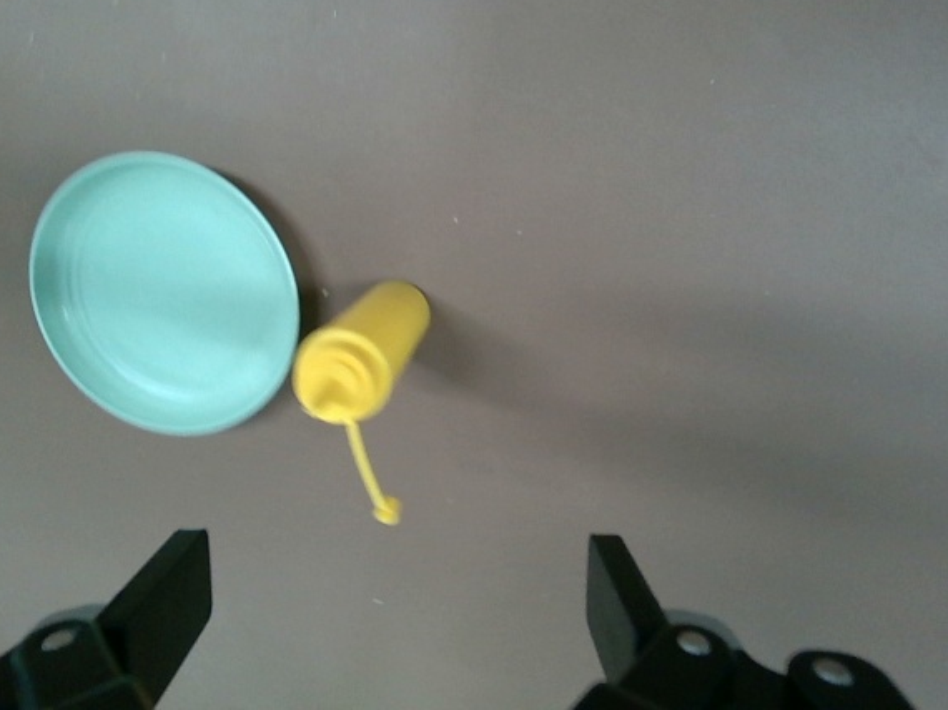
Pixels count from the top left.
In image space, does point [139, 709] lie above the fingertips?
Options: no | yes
no
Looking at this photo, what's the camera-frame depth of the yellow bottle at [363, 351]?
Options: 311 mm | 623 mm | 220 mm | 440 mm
311 mm
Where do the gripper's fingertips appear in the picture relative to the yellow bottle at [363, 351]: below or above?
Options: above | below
below
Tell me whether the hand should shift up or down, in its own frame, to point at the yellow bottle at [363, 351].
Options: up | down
up
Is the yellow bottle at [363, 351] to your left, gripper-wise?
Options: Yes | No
Yes
